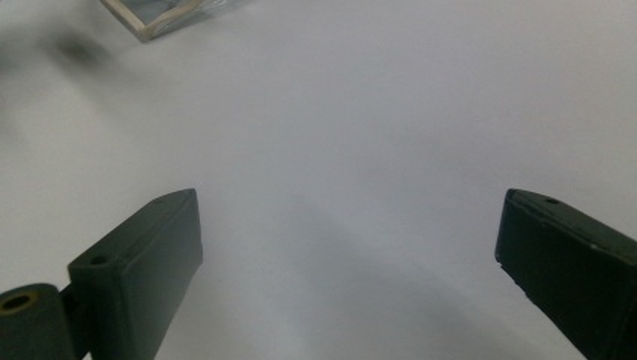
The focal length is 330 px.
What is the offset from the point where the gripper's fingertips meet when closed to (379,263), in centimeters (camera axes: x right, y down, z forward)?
(1.7, 2.9, 2.4)

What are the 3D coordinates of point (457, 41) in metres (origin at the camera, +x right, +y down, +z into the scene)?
(0.096, -0.095, 0.224)

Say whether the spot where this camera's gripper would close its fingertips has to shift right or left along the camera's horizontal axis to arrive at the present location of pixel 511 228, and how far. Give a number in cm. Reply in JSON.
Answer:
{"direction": "right", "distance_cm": 4.2}

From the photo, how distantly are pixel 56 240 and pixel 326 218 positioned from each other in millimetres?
145

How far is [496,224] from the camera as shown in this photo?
0.454ft

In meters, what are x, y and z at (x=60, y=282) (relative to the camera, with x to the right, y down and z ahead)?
(-0.123, 0.050, 0.155)

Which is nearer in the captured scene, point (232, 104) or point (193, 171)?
point (193, 171)

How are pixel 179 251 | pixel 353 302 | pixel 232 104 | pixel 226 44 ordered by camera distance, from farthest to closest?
pixel 226 44 > pixel 232 104 > pixel 353 302 > pixel 179 251

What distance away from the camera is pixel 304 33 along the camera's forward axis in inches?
10.19

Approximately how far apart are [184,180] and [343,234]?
0.096 metres

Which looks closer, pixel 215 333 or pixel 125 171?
pixel 215 333

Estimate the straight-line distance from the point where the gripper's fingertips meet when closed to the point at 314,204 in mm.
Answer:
48

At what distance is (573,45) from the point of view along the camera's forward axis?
0.204 metres

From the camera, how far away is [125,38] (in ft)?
0.976

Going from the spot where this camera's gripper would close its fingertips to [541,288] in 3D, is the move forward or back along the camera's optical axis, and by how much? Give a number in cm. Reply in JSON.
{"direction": "back", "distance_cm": 3.6}

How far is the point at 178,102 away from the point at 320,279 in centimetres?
16.5

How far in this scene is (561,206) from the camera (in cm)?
7.9

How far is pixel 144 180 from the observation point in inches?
7.38

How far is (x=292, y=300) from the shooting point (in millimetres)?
134

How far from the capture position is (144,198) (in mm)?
179

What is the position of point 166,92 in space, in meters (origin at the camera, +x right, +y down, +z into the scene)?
(-0.111, -0.064, 0.237)

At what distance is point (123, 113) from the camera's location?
23.0 cm

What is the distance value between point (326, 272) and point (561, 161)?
12.4 centimetres

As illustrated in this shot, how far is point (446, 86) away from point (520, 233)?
0.139m

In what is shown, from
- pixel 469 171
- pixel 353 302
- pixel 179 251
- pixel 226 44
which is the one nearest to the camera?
pixel 179 251

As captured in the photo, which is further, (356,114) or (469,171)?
(356,114)

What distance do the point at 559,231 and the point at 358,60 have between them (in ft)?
0.605
